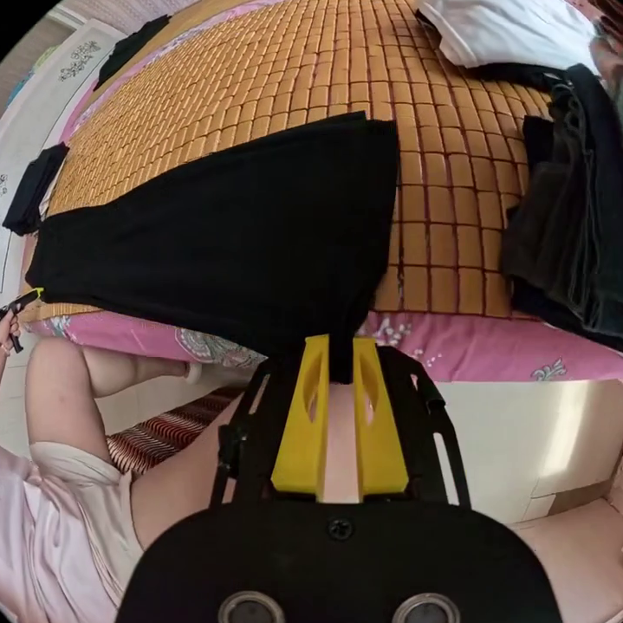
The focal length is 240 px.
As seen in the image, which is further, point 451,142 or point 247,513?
point 451,142

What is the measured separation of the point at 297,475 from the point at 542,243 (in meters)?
0.213

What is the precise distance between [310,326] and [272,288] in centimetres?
5.0

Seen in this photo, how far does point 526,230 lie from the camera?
5.52 inches

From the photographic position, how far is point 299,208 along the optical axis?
218 millimetres

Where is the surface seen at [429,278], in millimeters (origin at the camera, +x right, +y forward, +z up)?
(103, 198, 31)

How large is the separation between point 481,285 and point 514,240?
50mm

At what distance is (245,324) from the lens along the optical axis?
0.224 metres

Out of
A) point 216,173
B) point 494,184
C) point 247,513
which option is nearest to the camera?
point 247,513

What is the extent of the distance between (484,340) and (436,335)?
48mm

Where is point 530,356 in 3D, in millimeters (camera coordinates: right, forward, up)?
(213, 173, -39)

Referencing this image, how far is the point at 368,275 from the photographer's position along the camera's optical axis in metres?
0.206

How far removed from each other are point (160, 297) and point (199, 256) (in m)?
0.072

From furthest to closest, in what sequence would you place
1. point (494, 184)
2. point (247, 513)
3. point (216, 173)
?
point (216, 173)
point (494, 184)
point (247, 513)

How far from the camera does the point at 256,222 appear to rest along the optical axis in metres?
0.227

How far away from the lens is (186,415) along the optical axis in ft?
1.922

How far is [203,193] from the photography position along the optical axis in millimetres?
247

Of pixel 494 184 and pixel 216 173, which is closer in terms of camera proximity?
pixel 494 184

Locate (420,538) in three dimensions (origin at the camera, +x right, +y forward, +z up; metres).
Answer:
(0.022, 0.033, -0.048)

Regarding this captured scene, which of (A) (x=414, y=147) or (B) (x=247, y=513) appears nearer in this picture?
(B) (x=247, y=513)

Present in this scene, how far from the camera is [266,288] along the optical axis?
221 millimetres

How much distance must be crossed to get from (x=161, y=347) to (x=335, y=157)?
33.3 centimetres

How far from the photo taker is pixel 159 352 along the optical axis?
1.092 feet
